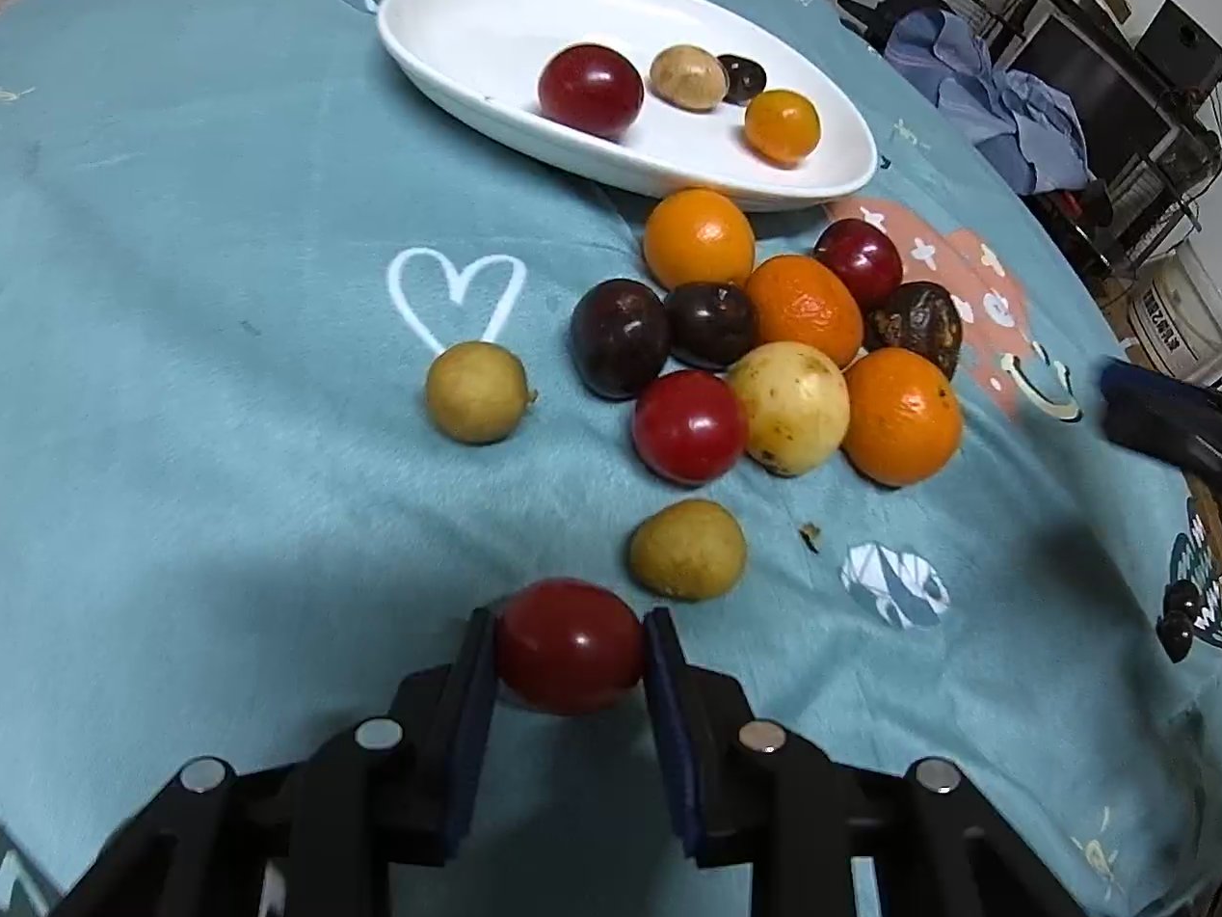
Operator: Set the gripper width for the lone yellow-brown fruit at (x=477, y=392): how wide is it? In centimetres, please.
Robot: roughly 2.6 centimeters
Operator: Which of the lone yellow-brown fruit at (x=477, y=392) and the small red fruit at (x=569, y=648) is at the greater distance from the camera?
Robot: the lone yellow-brown fruit
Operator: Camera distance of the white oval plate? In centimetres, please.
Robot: roughly 24.6 centimeters
